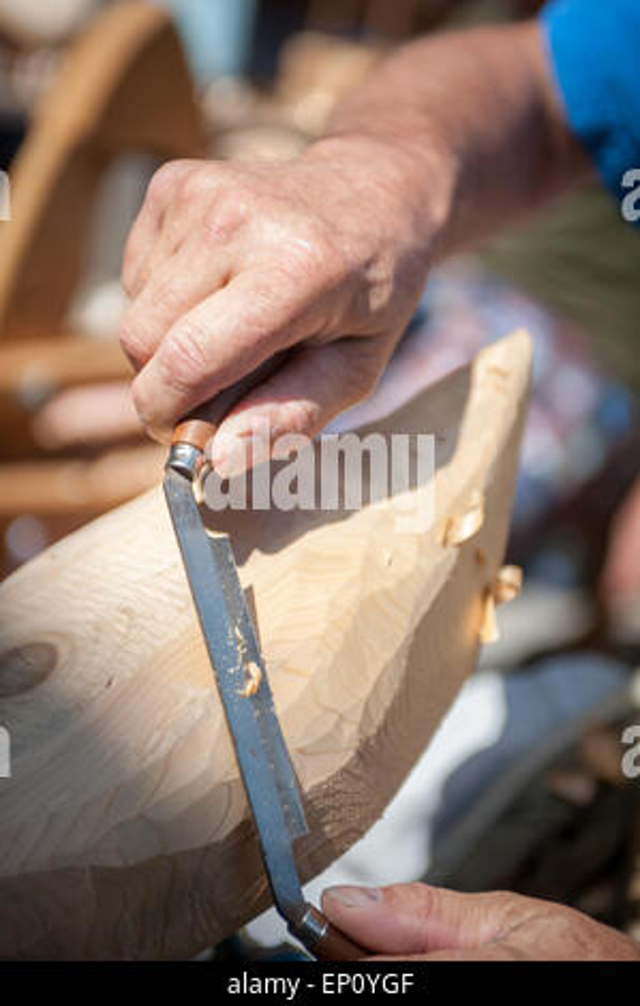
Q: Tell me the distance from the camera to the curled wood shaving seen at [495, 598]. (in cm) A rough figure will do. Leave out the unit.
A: 60
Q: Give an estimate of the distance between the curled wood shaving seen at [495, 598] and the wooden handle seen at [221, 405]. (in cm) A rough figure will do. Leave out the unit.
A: 16
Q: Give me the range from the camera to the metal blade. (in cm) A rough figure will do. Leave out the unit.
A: 49
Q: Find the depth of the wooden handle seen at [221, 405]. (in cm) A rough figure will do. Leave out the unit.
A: 52
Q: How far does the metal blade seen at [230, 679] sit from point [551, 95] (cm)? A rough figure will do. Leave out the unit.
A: 46
